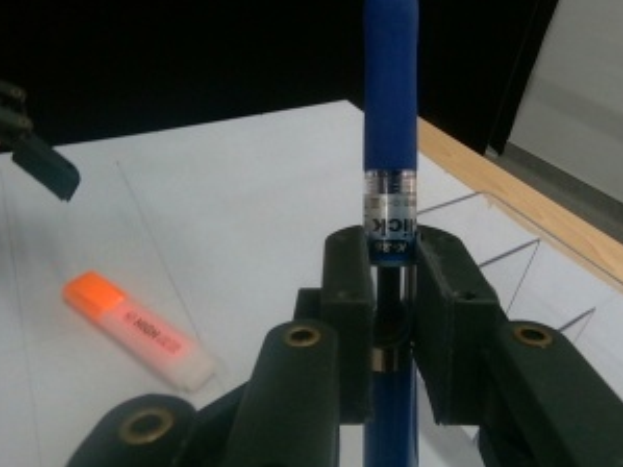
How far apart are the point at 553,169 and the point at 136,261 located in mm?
1760

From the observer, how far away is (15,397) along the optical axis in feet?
0.846

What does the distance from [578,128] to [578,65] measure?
21.8 centimetres

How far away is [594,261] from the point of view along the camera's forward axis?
399 millimetres

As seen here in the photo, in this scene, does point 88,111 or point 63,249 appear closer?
point 63,249

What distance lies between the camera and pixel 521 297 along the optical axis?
0.333 m

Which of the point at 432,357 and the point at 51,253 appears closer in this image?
the point at 432,357

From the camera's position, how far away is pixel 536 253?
377 mm

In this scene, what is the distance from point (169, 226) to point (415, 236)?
31.6cm

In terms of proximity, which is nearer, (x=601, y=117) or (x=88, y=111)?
(x=88, y=111)

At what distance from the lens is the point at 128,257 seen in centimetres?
35.0

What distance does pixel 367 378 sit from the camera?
0.074 m

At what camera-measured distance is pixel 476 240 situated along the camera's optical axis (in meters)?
0.385

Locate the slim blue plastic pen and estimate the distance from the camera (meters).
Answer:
(390, 126), 0.095 meters

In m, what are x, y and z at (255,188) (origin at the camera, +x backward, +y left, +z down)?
(-0.430, 0.051, -0.042)

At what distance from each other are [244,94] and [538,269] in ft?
2.075

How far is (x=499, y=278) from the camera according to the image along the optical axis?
0.349 meters

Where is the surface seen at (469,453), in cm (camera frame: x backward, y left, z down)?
(-23.6, -8.6, 11.9)
